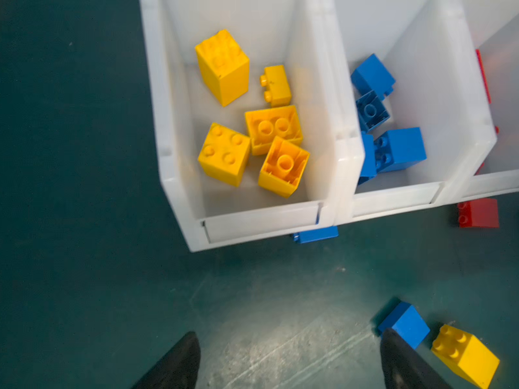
Suppose the gripper grabbed at its current spot and missed the yellow brick seen at x=222, y=58; from the camera's view, was the miss to the right or left of the yellow brick seen at x=222, y=58?
(a) left (b) right
b
Would pushing the blue brick seen at x=404, y=319 away from the yellow brick seen at x=222, y=58 send it rightward in this image?
(a) yes (b) no
a
Should someone push the blue brick seen at x=404, y=319 rightward, as the camera sees it, to bring it within the gripper's reach?
(a) yes (b) no
b
